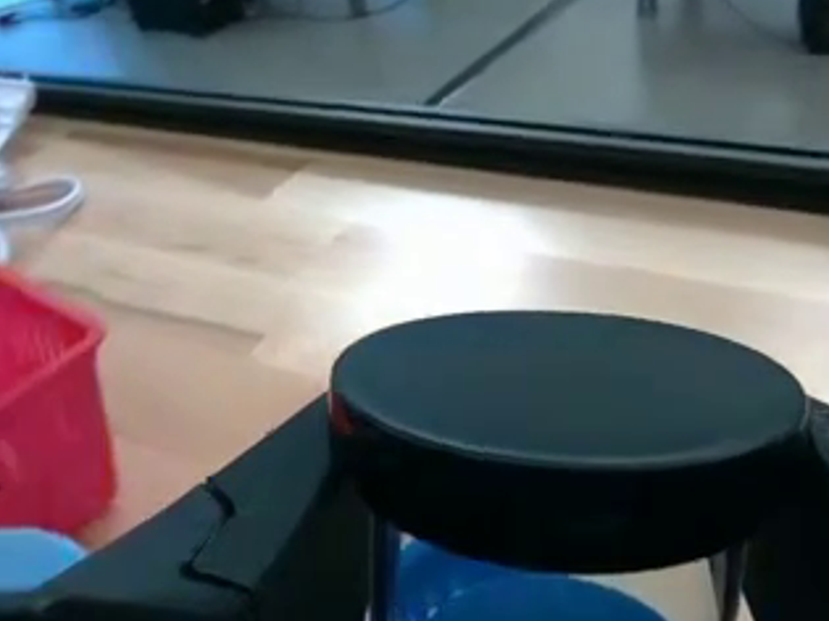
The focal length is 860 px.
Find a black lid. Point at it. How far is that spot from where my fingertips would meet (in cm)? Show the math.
Where the fingertips would meet: pixel (563, 412), depth: about 10.9 cm
Black lid: pixel (569, 406), depth: about 8.1 cm
Ahead = object depth - fingertip depth = 8.1 - 10.9 = -2.8 cm
Right of the fingertips: about -0.2 cm
Down from the fingertips: about -0.5 cm
Distance = sqrt(ahead^2 + right^2 + down^2) = sqrt((-2.8)^2 + (-0.2)^2 + (-0.5)^2) = 2.9 cm
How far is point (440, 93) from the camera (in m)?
2.518
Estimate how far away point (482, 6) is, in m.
3.065
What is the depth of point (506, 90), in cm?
244.9
